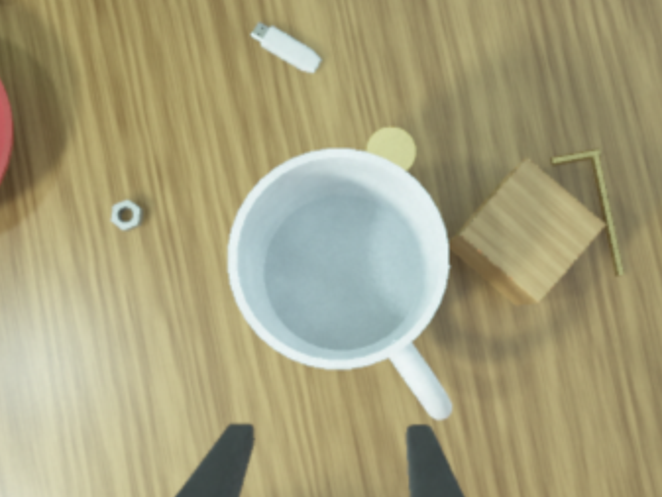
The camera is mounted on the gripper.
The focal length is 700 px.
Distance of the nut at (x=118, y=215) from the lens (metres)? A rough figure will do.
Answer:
0.35 metres
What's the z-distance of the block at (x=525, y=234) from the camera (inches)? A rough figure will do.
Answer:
12 inches
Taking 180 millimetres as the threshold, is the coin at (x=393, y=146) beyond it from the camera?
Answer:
Yes
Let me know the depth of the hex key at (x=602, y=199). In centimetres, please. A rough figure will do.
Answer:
34 centimetres
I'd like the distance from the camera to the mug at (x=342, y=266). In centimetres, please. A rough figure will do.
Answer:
34 centimetres
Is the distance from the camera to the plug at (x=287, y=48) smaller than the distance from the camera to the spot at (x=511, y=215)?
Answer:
No
